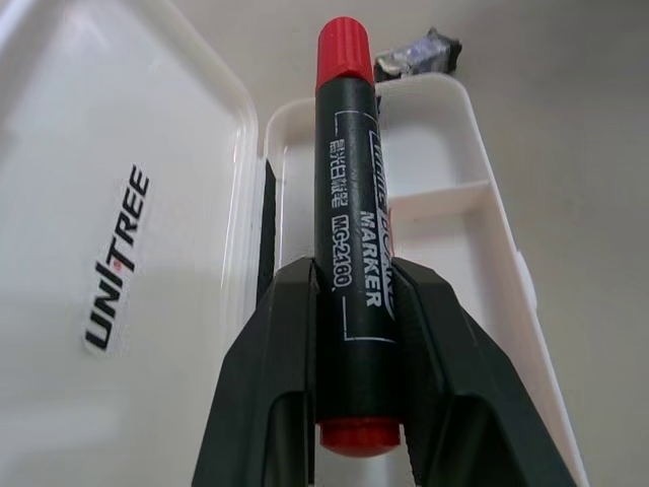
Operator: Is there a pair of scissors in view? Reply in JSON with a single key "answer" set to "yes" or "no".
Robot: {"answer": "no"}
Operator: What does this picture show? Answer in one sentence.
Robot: It shows a black gripper holding a black and red marker over an open white plastic case.
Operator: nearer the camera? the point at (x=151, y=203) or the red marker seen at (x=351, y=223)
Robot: red marker seen at (x=351, y=223)
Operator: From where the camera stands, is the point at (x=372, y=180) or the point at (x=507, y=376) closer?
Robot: point at (x=507, y=376)
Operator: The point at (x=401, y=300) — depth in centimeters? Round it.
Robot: 8
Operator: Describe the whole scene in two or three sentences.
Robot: A black gripper holds a black marker with a red cap and a red end above an open white plastic case with compartments. The part of the case on the left has a UNITREE label on it. The case sits on a pale surface, with a small crumpled-looking item just beyond it.
